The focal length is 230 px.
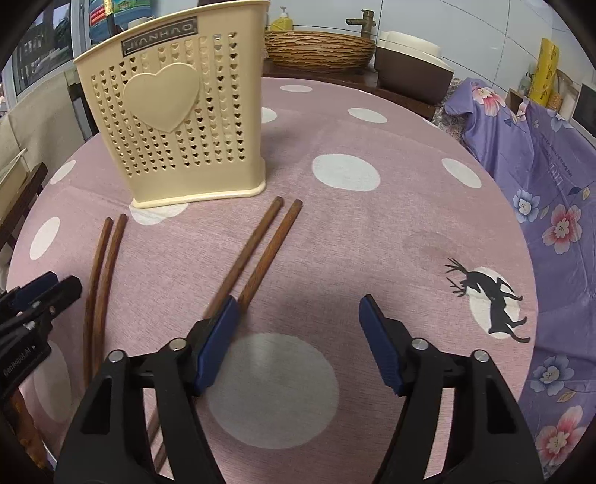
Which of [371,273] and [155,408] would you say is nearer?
[155,408]

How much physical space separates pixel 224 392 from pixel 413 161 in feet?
0.98

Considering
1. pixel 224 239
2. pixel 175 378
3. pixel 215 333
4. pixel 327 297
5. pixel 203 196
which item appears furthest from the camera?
pixel 203 196

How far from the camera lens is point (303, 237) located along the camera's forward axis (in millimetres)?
167

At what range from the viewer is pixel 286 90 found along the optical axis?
40.7cm

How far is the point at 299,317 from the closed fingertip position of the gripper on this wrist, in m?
0.009

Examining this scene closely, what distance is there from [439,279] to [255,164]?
6.64 inches

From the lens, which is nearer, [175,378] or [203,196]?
[175,378]

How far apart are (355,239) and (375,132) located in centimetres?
21.2

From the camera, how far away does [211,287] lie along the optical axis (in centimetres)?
13.7

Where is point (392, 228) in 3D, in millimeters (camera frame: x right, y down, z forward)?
(77, -10, 178)

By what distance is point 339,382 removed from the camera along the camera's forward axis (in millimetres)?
106

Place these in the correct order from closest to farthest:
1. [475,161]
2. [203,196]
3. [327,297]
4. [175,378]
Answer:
[175,378] < [327,297] < [203,196] < [475,161]

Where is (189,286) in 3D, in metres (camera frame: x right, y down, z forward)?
(-0.072, 0.031, 0.136)

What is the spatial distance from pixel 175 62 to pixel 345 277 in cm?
17.7

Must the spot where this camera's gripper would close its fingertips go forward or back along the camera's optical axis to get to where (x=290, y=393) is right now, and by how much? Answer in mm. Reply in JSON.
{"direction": "back", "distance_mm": 28}

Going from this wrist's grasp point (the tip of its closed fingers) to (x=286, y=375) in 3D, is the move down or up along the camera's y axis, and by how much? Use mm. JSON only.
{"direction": "down", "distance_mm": 36}

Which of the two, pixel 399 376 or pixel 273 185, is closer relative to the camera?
pixel 399 376

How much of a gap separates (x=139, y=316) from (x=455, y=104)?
0.75 m

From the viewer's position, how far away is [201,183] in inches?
6.88

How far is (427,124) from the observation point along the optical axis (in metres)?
0.36

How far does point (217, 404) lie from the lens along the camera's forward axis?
9.3 centimetres

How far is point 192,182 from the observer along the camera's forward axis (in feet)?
0.56

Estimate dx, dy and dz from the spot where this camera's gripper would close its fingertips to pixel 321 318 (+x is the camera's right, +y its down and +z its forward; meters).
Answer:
(0.012, 0.009, 0.000)

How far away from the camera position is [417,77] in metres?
0.42

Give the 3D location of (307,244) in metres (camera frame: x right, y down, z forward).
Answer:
(0.006, 0.003, 0.163)
